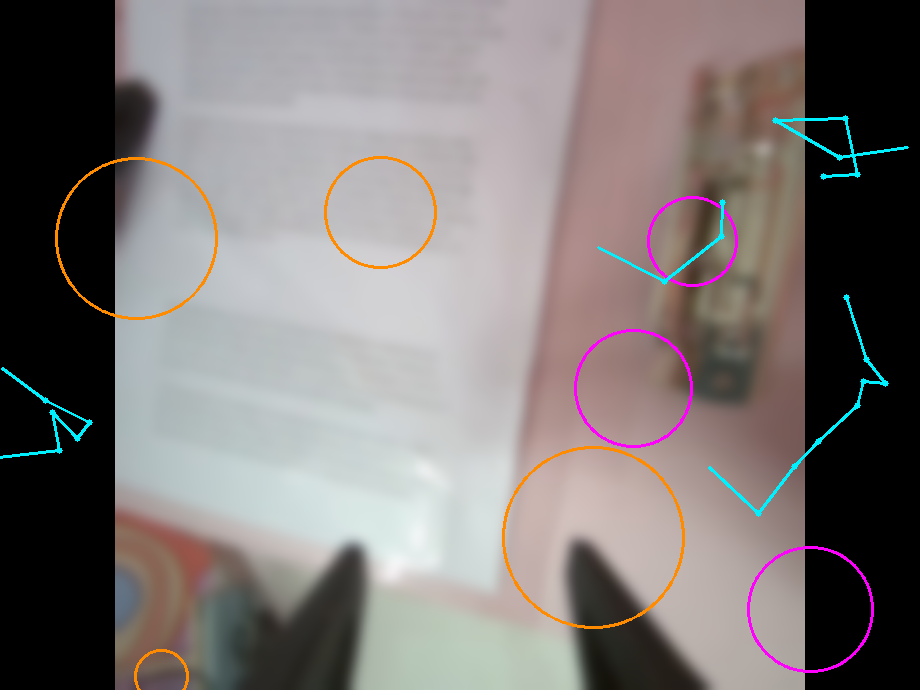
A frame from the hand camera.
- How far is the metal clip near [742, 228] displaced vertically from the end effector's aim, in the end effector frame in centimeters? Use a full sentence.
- In the end effector frame, the vertical misalignment between the approach axis and the metal clip near [742, 228] is 6.4 centimeters up.
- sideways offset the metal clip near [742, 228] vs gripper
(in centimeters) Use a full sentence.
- The horizontal offset in the image from the tool tip to the metal clip near [742, 228] is 8.6 centimeters right.
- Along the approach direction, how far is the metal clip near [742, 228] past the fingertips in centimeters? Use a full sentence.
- To be level with the metal clip near [742, 228], the gripper must still advance 5.5 centimeters.
